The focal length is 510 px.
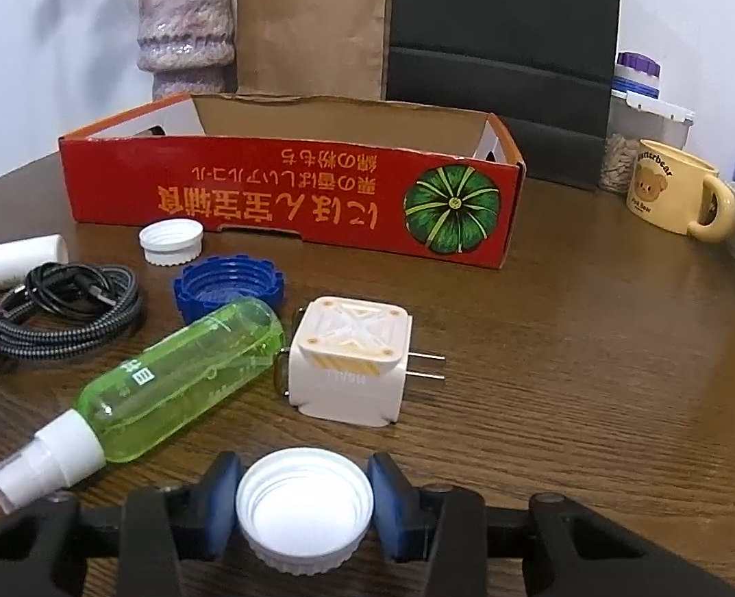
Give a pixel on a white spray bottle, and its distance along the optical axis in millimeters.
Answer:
[6,261], 245 millimeters

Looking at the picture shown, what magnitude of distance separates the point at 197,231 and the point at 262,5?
0.44m

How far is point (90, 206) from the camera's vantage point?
0.34m

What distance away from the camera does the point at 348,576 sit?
0.13 meters

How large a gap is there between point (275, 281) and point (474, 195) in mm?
133

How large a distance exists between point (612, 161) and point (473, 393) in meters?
0.44

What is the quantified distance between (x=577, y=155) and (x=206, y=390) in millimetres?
494

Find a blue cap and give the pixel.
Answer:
[229, 285]

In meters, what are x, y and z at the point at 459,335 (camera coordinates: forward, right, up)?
(0.252, 0.046, -0.018)

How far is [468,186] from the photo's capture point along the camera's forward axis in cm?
29.4

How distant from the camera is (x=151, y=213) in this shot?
337 mm

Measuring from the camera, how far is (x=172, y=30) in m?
0.54

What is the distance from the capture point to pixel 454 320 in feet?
0.86

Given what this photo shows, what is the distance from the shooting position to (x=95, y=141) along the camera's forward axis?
12.20 inches

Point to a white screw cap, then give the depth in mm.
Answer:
[305,501], 121 mm

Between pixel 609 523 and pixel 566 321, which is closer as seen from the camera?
pixel 609 523

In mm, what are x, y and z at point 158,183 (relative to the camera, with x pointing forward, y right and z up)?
(323, -140, 82)

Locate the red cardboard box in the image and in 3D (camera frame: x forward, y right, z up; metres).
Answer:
(290, 193), at (0.315, -0.047, 0.067)

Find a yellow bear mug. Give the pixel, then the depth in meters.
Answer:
[677,189], 0.434 meters

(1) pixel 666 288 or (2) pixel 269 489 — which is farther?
(1) pixel 666 288

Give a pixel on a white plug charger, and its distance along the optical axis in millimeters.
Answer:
(349, 364), 177 millimeters

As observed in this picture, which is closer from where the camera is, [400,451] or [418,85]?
[400,451]

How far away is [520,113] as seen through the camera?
0.52 meters
